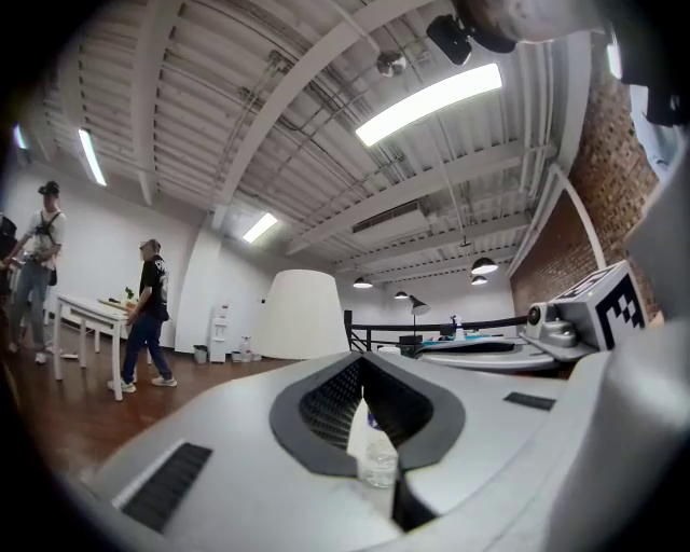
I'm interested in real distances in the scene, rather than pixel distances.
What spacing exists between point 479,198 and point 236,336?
515.5cm

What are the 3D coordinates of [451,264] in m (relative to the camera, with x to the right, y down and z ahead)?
(2.836, -0.214, 4.495)

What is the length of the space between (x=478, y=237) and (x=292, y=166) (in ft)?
12.020

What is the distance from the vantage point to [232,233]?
3.004 m

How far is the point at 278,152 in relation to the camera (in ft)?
5.493

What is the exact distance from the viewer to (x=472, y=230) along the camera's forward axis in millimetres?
3005

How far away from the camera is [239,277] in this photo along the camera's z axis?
3.063m

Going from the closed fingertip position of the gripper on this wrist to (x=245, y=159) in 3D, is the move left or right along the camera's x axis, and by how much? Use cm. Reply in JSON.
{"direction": "left", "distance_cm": 126.0}

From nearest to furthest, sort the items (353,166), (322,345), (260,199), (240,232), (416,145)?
(322,345), (416,145), (353,166), (260,199), (240,232)

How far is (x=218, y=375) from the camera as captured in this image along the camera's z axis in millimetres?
1700

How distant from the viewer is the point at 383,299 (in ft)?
17.508

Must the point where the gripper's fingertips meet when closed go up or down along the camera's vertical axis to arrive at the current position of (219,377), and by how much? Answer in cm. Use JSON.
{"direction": "down", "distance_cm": 144.2}

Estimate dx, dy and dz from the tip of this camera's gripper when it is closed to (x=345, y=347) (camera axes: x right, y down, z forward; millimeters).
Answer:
(-30, 97, 194)

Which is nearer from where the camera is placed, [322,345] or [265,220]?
[322,345]

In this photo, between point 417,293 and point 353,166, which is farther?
point 417,293

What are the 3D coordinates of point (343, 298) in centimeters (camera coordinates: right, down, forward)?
(-44.0, 88.7, 541.3)

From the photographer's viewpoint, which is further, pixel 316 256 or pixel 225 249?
pixel 316 256

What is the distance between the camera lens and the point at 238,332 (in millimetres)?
2848

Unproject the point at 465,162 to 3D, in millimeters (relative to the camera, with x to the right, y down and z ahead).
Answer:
(1347, -1364, 1574)

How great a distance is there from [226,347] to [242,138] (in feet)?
11.664

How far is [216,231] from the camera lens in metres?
2.681

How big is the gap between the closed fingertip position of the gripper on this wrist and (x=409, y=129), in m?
2.152

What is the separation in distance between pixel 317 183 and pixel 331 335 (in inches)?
97.69

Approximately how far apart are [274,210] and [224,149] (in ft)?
4.671

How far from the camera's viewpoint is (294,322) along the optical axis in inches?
10.44

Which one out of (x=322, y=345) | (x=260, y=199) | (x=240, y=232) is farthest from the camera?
(x=240, y=232)

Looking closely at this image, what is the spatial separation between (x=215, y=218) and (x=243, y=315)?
6.621 ft
